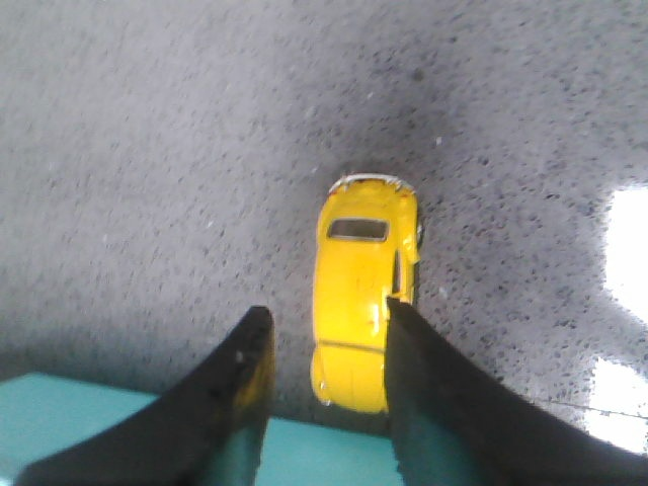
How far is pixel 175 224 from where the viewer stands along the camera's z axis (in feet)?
0.90

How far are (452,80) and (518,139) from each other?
1.51 inches

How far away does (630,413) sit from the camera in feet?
0.67

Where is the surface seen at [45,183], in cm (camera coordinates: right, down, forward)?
(-16.8, -2.3, 30.2)

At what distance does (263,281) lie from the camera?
258 mm

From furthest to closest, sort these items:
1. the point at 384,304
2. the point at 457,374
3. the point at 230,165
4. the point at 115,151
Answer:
the point at 115,151, the point at 230,165, the point at 384,304, the point at 457,374

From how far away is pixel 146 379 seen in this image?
286mm

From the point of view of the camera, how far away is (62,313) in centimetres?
30.5

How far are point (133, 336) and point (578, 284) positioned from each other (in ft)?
0.76

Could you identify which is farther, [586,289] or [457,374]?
[586,289]

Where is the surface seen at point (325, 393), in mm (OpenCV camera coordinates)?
(0, 82, 241)

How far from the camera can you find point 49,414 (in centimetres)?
22.2

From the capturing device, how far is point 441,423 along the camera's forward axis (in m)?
0.08

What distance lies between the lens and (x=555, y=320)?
21.3cm

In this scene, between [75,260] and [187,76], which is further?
[75,260]

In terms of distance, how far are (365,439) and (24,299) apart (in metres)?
0.23

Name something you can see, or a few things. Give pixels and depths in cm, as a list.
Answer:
- beetle [359, 294]: 20.3 cm

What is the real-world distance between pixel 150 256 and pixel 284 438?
0.13 meters
